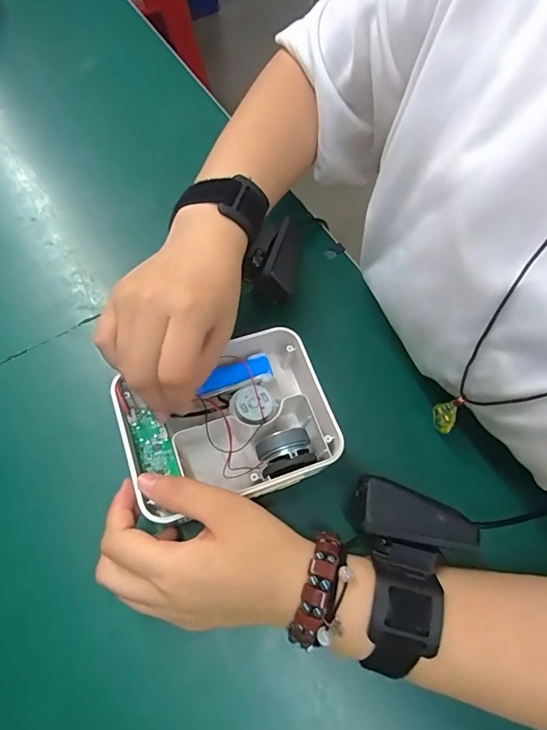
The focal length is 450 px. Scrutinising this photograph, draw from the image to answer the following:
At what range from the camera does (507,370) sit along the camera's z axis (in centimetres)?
23.5

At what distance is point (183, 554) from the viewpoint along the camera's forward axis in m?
0.23

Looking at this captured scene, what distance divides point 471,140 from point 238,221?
0.14 metres

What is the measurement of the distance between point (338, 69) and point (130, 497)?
0.31 metres

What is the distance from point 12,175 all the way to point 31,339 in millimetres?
183

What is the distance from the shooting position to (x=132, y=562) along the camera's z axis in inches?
8.82

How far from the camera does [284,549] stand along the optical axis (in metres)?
0.24

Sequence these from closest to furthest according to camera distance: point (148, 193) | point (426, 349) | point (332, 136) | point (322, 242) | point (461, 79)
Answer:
1. point (461, 79)
2. point (426, 349)
3. point (332, 136)
4. point (322, 242)
5. point (148, 193)

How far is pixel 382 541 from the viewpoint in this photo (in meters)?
0.25

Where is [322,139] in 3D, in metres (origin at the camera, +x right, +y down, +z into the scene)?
(0.038, -0.171, 0.339)

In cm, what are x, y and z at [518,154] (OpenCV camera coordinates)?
(10.9, -9.4, 19.9)

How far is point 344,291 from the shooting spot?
1.295 ft

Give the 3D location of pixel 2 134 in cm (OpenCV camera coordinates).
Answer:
(-26.9, -22.9, 44.4)

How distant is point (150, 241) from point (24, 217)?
110 millimetres

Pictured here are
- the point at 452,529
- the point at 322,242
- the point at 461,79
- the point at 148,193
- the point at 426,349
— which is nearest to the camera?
the point at 461,79

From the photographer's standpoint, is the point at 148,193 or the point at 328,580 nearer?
the point at 328,580

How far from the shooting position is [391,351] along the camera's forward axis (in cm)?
39.2

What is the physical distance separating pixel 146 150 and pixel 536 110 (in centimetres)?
40.7

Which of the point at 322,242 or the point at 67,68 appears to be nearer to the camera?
the point at 322,242

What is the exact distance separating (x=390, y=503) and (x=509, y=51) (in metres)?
0.23

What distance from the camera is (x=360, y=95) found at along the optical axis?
12.22 inches

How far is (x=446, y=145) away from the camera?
0.24m

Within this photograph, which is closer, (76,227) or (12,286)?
(12,286)
